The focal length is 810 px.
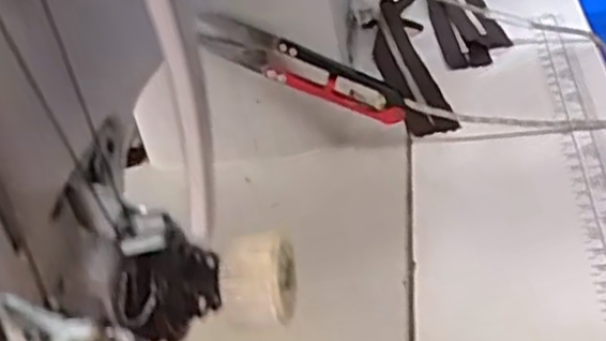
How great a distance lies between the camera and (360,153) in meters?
0.425

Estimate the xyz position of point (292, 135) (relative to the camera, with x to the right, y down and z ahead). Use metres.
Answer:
(-0.005, -0.018, 0.419)

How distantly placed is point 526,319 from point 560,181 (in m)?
0.087

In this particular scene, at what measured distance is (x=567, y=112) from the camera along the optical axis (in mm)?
418

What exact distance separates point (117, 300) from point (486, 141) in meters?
0.284

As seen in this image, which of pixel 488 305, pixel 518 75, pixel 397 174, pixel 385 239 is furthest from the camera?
pixel 518 75

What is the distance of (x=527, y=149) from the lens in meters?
0.398

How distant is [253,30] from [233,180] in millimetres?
82

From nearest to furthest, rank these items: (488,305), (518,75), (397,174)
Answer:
(488,305) → (397,174) → (518,75)

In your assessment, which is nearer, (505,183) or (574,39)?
(505,183)

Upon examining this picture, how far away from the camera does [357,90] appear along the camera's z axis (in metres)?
0.395

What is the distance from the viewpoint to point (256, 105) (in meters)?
0.407

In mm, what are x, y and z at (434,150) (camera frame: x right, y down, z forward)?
(67, -10, 414)

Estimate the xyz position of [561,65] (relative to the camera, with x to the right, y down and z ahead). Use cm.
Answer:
(14.8, -6.0, 45.7)

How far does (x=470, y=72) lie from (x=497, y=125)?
6.9 cm

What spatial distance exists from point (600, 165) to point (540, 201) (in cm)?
3.9

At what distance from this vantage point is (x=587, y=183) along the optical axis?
0.366m

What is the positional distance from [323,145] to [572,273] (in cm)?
15.2

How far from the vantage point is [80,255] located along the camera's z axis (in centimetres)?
15.6

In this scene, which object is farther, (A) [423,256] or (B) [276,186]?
(B) [276,186]

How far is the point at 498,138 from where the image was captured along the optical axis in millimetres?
406

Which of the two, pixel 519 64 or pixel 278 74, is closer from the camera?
pixel 278 74

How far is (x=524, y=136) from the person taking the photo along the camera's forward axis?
0.402 meters
